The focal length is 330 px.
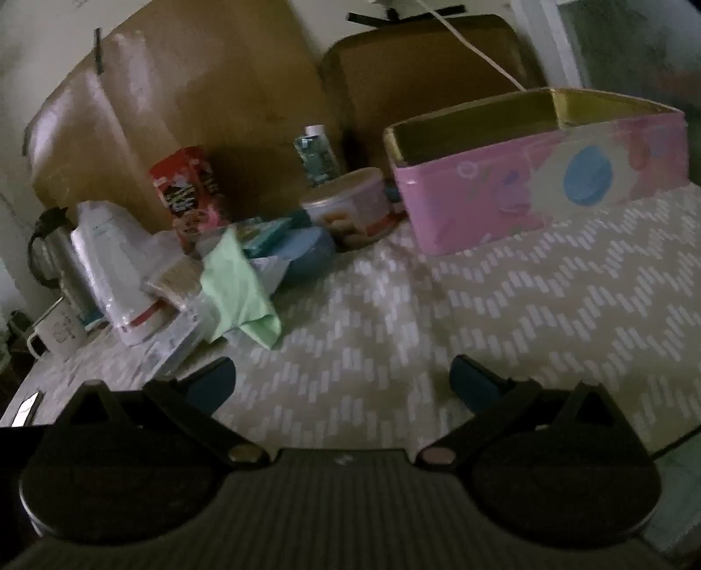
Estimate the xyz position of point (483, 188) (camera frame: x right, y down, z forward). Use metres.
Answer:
(0.082, -0.061, 0.183)

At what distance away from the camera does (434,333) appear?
162 mm

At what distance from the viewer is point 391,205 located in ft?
0.935

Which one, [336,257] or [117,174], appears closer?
[336,257]

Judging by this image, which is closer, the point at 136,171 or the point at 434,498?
the point at 434,498

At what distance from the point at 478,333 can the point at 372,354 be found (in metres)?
0.056

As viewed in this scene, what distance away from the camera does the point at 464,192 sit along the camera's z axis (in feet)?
0.609

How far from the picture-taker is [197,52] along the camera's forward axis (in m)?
0.397

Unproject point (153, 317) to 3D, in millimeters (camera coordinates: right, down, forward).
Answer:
(-206, 33, 293)

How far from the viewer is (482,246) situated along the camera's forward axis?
0.684 ft

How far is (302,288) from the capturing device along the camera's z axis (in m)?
0.260

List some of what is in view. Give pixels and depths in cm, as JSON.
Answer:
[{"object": "tablecloth", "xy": [482, 307], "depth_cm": 16.4}, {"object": "open pink tin", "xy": [526, 193], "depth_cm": 18.3}]

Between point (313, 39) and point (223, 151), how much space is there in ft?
0.787

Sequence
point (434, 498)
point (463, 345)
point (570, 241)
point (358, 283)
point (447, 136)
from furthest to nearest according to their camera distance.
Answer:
point (447, 136) → point (358, 283) → point (570, 241) → point (463, 345) → point (434, 498)

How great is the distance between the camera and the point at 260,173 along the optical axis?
0.505 m

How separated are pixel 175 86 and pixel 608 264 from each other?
63.4 centimetres

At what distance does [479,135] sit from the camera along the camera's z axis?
38.2 centimetres

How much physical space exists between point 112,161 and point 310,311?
602 millimetres
